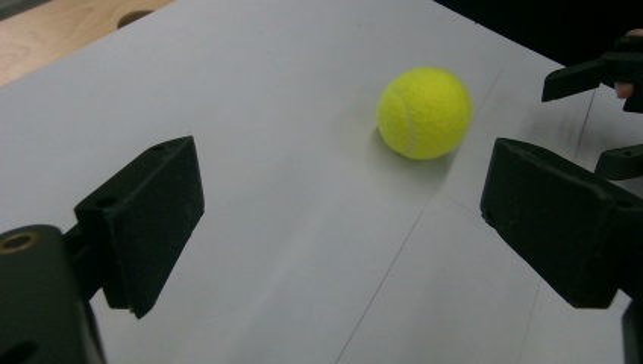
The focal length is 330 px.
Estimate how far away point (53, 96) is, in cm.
24.2
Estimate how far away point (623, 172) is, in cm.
20.3
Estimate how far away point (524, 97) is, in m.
0.330
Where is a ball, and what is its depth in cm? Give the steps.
Position in the image: (423, 113)
Edges: (377, 114), (470, 114)
Span in the image = 470 − 377 = 93 px
Real span ≈ 6.4 cm
Distance = focal length × real span ÷ span in the image = 330 × 6.4 ÷ 93 = 22.7 cm
